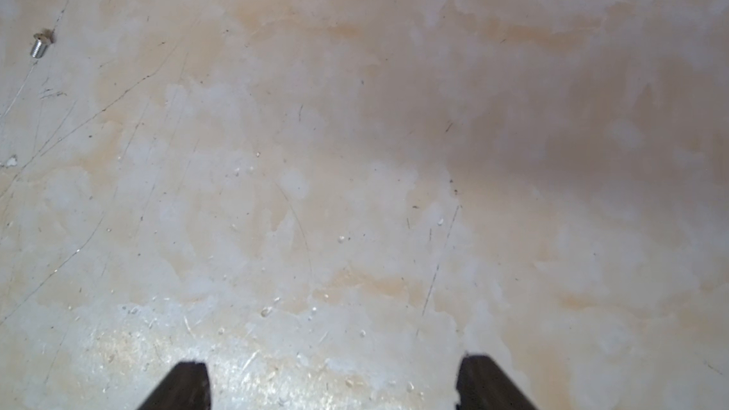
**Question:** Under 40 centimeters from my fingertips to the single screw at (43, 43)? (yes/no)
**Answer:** yes

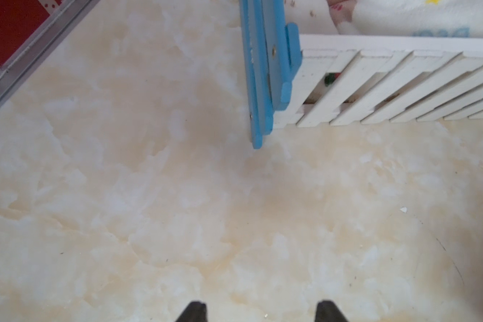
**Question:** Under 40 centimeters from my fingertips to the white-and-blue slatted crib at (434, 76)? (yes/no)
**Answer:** yes

